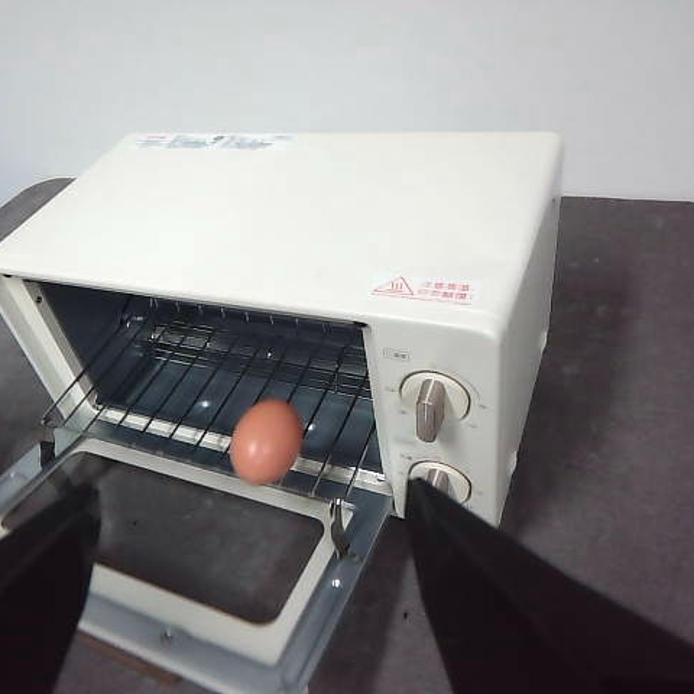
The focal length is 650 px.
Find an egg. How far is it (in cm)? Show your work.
Position in the image: (266, 433)
Edges: (247, 480), (285, 402)
Span in pixels = sqrt((285 - 247)^2 + (480 - 402)^2) = 87 px
Physical span: about 5.6 cm
Distance from the camera = focal length * physical span / span in pixels = 650 * 5.6 / 87 = 41.8 cm
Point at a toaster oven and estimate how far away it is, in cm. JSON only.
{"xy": [357, 278], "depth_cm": 35.4}
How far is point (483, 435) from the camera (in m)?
0.35
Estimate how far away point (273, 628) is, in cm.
41.0
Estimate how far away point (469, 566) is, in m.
0.09
